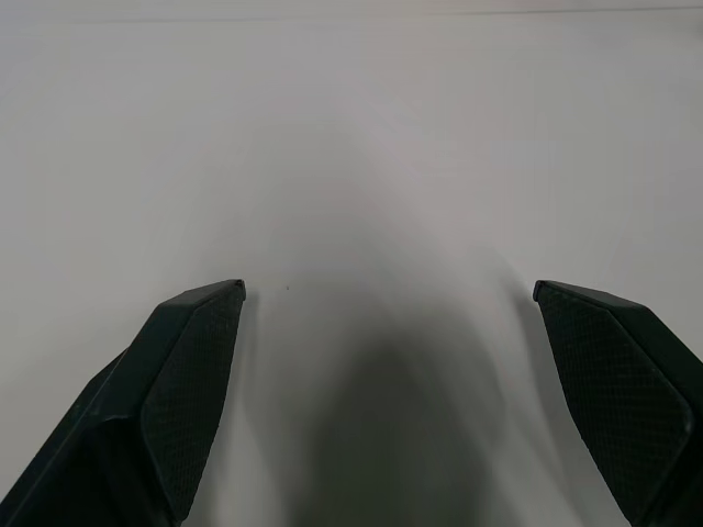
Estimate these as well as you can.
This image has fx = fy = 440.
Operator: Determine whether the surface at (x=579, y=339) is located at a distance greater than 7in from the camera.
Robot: Nope.
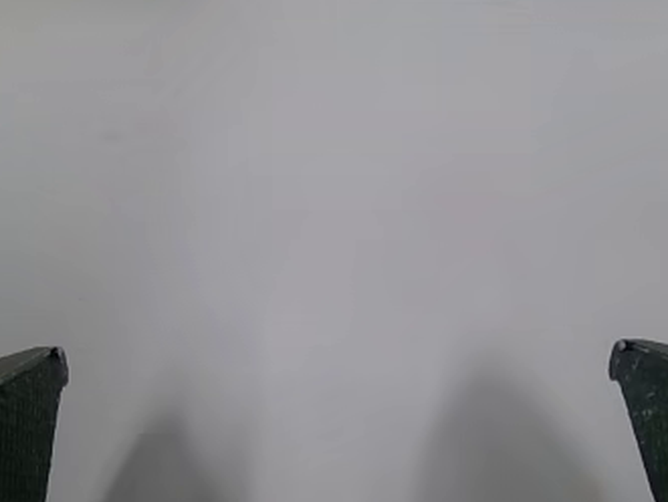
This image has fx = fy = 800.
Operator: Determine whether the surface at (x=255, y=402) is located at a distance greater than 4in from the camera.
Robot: Yep.
